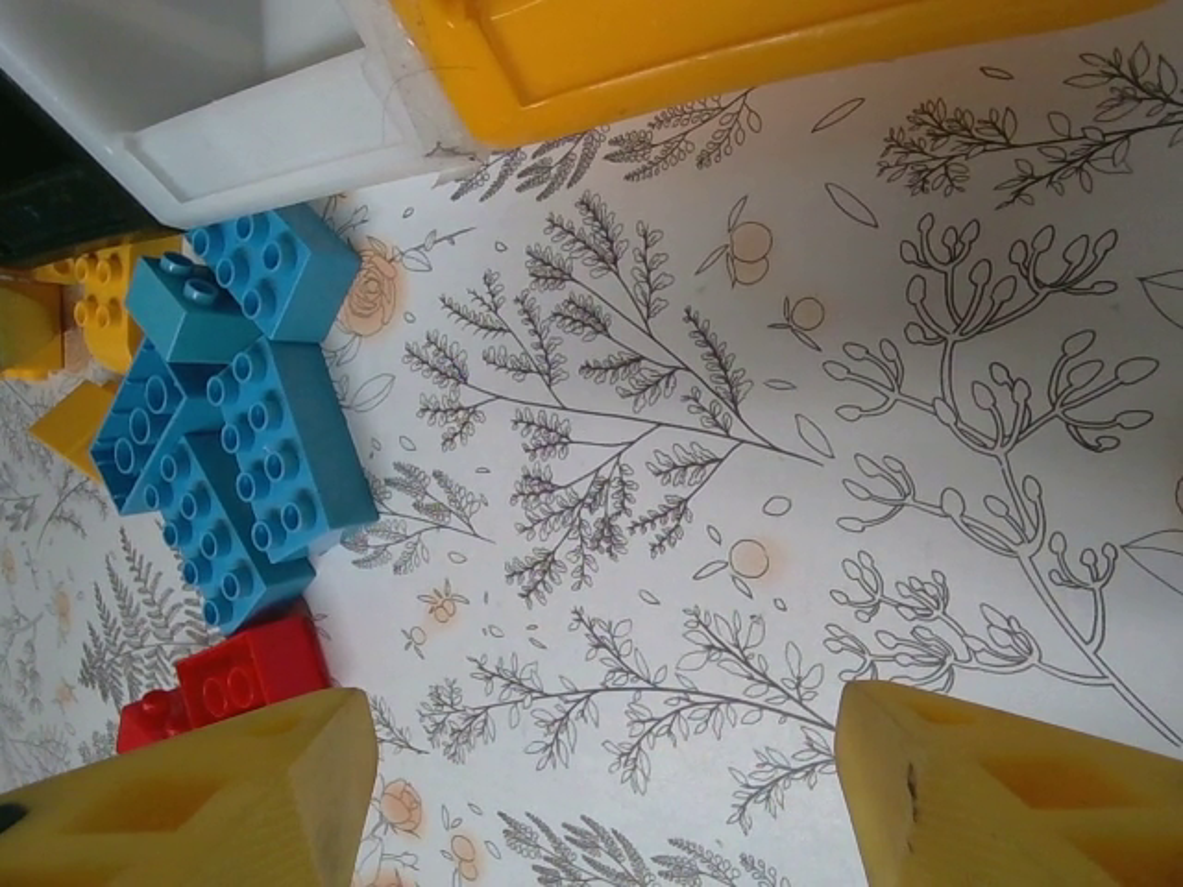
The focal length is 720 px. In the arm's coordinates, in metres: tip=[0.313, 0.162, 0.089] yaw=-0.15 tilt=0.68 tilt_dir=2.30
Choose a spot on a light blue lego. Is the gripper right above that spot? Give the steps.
Light blue lego: pixel (302, 481)
Going straight down, the gripper lands at: (787, 595)
Offset right in the image ≈ -0.136 m
Offset up in the image ≈ 0.023 m
Image right, in the arm's axes = (cos(yaw), sin(yaw)) = (cos(-0.15), sin(-0.15)) = (0.989, -0.149)
Image up, in the arm's axes = (-sin(yaw), cos(yaw)) = (0.149, 0.989)
Move = offset right * image right + offset up * image up = -0.136 * (0.989, -0.149) + 0.023 * (0.149, 0.989) = (-0.131, 0.043) m
Target = tip + move = (0.313, 0.162) + (-0.131, 0.043) = (0.182, 0.205) m
Length of the move = sqrt((-0.131)^2 + 0.043^2) = 0.138 m
Lined up (within 0.02 m)? 0.138 >= 0.02, so no
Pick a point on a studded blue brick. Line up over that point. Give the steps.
Studded blue brick: pixel (281, 259)
Going straight down, the gripper lands at: (787, 595)
Offset right in the image ≈ -0.132 m
Offset up in the image ≈ 0.086 m
Image right, in the arm's axes = (cos(yaw), sin(yaw)) = (cos(-0.15), sin(-0.15)) = (0.989, -0.149)
Image up, in the arm's axes = (-sin(yaw), cos(yaw)) = (0.149, 0.989)
Move = offset right * image right + offset up * image up = -0.132 * (0.989, -0.149) + 0.086 * (0.149, 0.989) = (-0.118, 0.105) m
Target = tip + move = (0.313, 0.162) + (-0.118, 0.105) = (0.195, 0.267) m
Length of the move = sqrt((-0.118)^2 + 0.105^2) = 0.158 m
Lined up already (within 0.02 m)? 0.158 >= 0.02, so no
